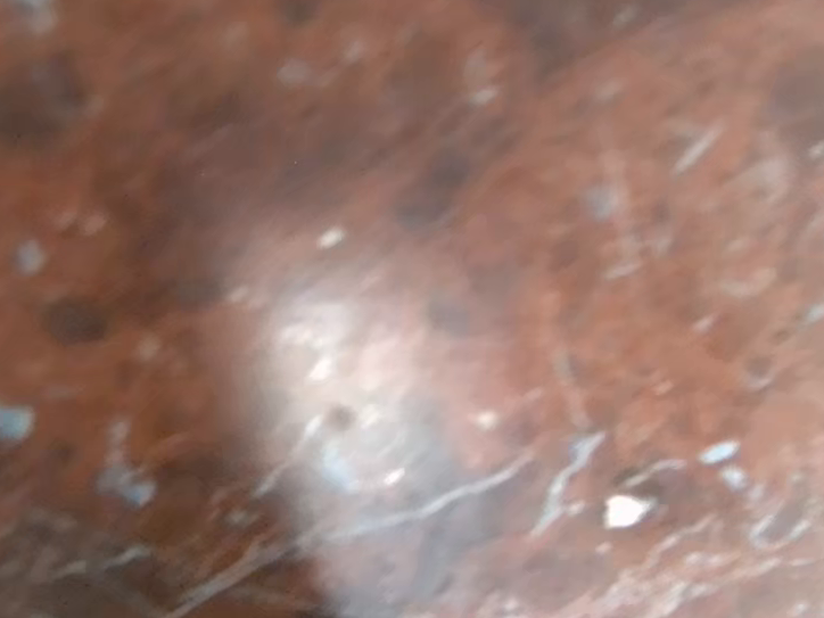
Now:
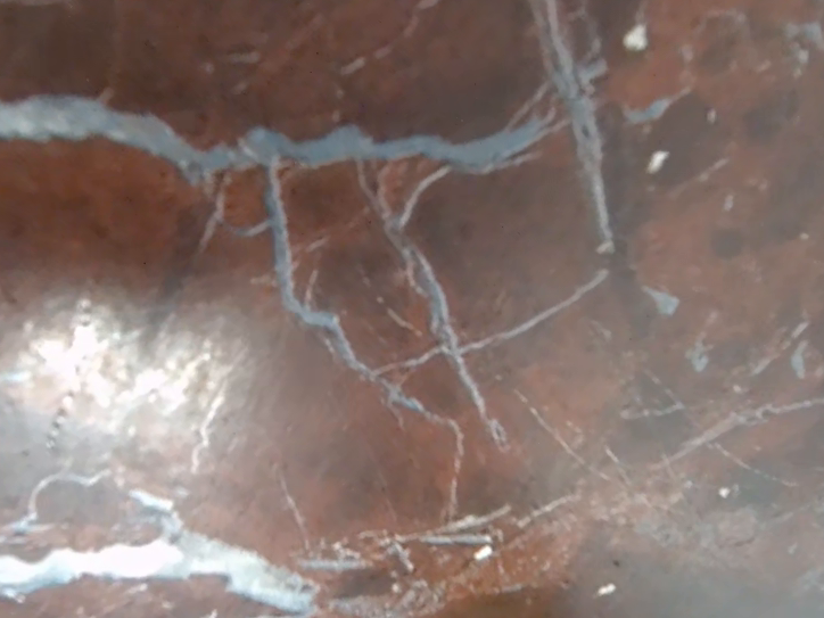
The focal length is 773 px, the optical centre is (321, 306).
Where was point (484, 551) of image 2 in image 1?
out of view
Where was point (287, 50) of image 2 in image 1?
out of view
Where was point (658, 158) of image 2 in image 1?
out of view
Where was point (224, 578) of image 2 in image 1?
out of view
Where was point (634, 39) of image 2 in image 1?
out of view
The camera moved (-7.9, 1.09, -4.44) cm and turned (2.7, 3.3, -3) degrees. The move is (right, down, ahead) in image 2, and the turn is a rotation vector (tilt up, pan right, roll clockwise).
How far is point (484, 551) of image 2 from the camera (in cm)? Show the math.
Same point in image 1: out of view, so can't triangulate
Depth: about 12.2 cm
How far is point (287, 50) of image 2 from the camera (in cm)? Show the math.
Same point in image 1: out of view, so can't triangulate
Depth: about 7.7 cm
